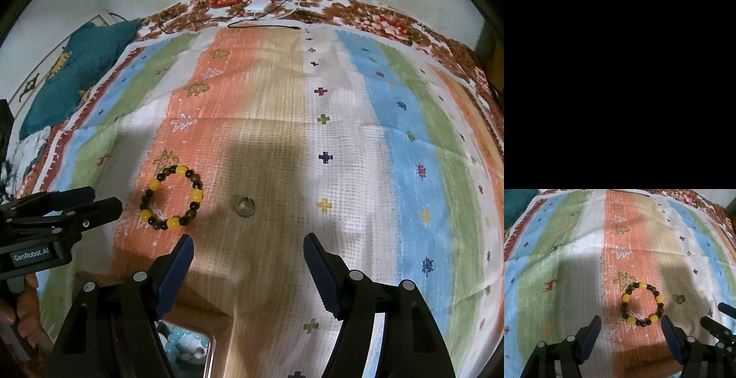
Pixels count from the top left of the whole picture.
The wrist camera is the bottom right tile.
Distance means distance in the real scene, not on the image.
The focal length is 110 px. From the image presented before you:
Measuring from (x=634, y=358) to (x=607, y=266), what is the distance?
0.171 metres

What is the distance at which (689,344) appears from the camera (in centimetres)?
6.1

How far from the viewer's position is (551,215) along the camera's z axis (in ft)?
0.874

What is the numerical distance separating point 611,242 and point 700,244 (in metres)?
0.305

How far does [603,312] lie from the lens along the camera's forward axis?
0.173 m

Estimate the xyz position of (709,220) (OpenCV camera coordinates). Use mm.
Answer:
(589, -452, 475)

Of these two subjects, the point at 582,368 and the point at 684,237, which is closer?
the point at 582,368

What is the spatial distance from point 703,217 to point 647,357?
0.792 m

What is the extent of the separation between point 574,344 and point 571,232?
25.3 cm

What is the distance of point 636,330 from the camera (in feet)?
0.546

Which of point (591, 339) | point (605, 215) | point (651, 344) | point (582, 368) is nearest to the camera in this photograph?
point (591, 339)

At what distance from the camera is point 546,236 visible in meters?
0.227

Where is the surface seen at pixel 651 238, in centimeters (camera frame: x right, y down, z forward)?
(8.0, -11.6, 26.0)

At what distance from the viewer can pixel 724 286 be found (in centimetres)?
24.0

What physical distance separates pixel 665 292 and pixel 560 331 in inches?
7.99

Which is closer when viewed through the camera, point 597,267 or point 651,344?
point 651,344

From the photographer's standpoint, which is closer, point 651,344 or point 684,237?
point 651,344

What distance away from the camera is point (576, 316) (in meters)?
0.162

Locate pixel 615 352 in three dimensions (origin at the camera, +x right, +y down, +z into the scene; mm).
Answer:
(-9, 105, 145)

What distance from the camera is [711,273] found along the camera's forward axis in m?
0.246

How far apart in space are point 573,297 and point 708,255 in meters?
0.405

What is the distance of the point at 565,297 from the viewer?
0.173 m

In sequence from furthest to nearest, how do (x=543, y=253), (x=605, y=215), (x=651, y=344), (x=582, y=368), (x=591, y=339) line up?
(x=605, y=215), (x=543, y=253), (x=651, y=344), (x=582, y=368), (x=591, y=339)
